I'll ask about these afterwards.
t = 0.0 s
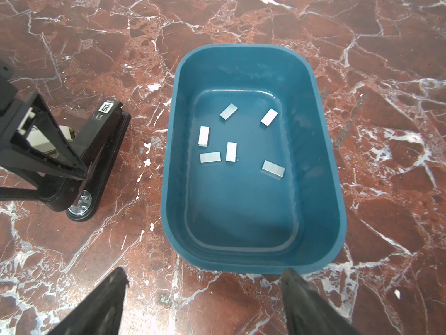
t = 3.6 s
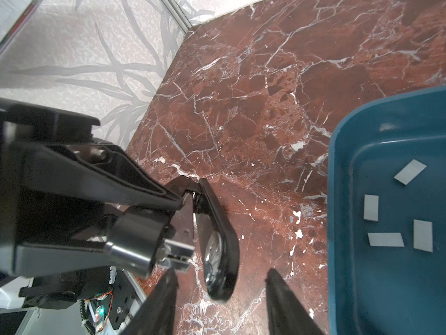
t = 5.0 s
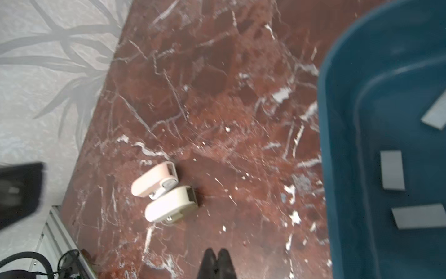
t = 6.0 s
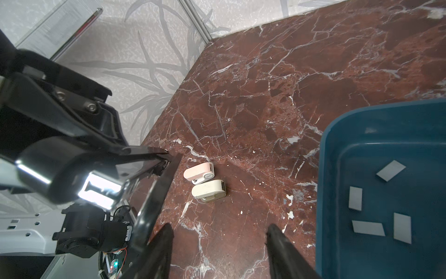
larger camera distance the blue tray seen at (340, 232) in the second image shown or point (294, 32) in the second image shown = point (294, 32) in the second image shown
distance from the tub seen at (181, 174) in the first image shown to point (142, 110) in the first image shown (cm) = 12.8
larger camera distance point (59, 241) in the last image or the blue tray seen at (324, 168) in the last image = point (59, 241) in the last image
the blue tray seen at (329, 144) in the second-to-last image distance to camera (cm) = 13.9
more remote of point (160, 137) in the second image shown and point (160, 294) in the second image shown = point (160, 137) in the second image shown
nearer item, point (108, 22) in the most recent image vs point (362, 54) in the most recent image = point (362, 54) in the most recent image
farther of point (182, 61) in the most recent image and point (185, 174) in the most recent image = point (182, 61) in the most recent image
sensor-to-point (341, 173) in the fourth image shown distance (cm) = 22.6
